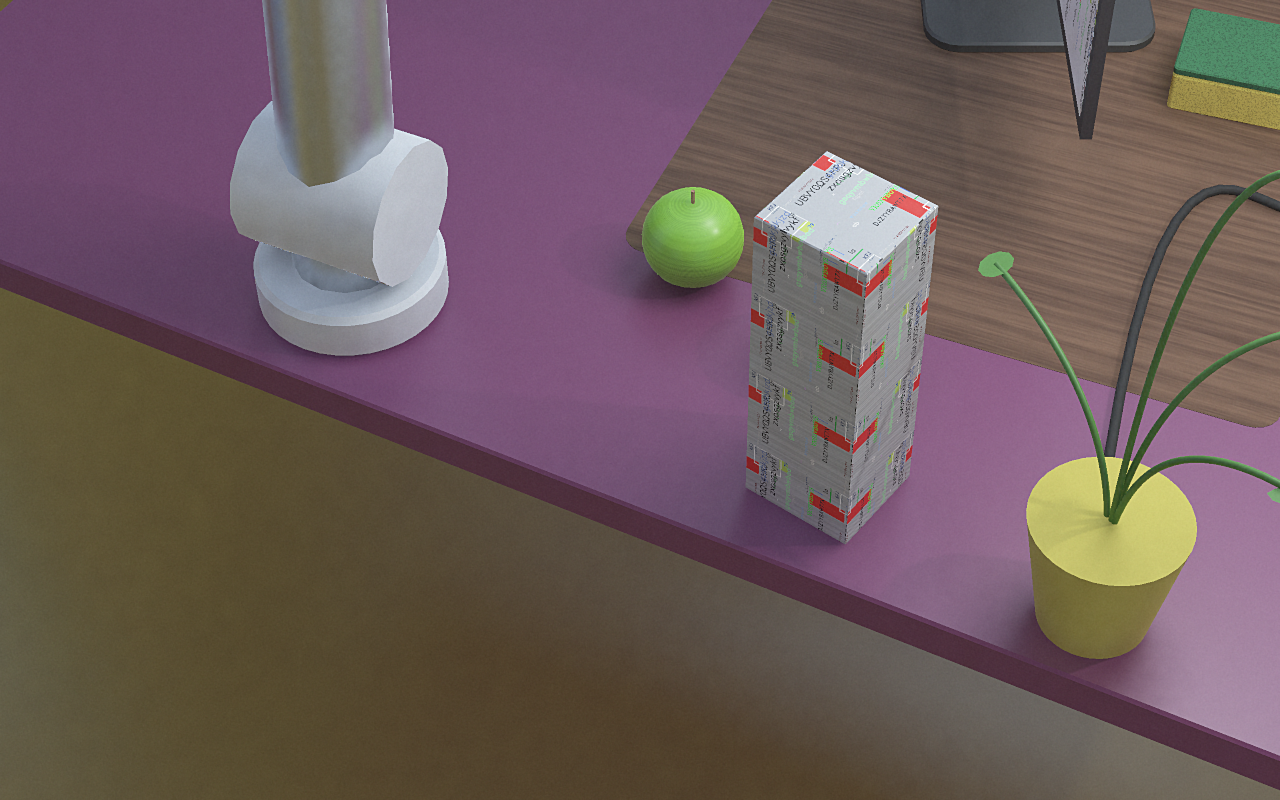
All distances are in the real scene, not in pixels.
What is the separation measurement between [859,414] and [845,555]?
4.46 inches

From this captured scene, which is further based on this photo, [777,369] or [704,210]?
[704,210]

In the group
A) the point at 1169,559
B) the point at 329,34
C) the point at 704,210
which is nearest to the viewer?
the point at 1169,559

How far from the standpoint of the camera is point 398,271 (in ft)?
4.914

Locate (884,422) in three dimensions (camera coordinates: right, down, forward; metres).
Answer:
(0.142, 0.013, 1.374)

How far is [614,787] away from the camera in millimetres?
2065

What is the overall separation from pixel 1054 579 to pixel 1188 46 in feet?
1.742

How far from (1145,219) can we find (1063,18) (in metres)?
0.148

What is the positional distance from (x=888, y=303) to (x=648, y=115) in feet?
1.450

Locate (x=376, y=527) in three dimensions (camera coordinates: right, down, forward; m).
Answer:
(-0.254, 0.123, 2.270)

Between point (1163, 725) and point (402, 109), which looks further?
point (402, 109)

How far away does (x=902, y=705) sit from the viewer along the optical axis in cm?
212.0

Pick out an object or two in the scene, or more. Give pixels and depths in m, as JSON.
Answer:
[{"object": "box", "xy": [836, 343], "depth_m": 1.303}]

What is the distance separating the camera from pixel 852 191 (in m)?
1.295

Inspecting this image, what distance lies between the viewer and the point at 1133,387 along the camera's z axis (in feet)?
4.924

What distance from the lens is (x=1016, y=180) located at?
1636 millimetres

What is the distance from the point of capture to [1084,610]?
4.312 ft

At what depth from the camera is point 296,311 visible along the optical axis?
1510 mm
